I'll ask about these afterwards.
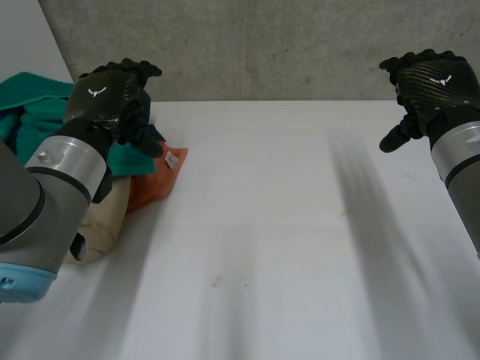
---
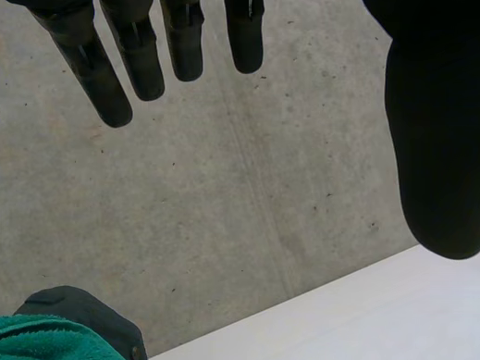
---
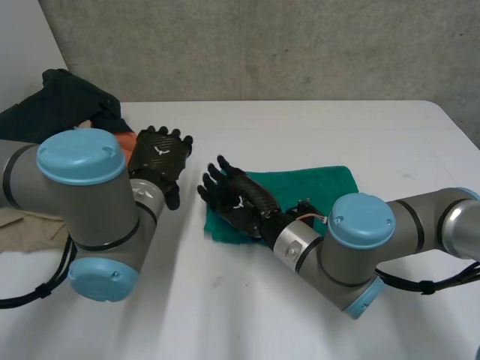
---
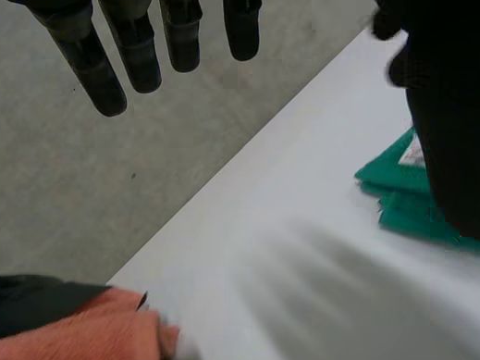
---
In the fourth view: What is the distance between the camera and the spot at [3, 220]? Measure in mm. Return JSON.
{"estimate_mm": 581}
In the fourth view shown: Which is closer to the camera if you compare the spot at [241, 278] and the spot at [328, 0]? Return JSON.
{"estimate": "spot at [241, 278]"}
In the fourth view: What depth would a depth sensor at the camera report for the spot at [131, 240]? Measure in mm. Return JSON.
{"estimate_mm": 648}
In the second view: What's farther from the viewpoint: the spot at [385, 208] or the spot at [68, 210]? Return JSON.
{"estimate": "spot at [385, 208]"}
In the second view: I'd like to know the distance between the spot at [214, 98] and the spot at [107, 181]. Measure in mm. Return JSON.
{"estimate_mm": 241}
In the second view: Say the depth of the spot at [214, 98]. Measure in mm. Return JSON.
{"estimate_mm": 682}
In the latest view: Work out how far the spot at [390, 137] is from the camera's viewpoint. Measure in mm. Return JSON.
{"estimate_mm": 346}
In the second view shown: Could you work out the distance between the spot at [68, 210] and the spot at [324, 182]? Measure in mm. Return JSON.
{"estimate_mm": 473}
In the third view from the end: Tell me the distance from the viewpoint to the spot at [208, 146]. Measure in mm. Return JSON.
{"estimate_mm": 677}
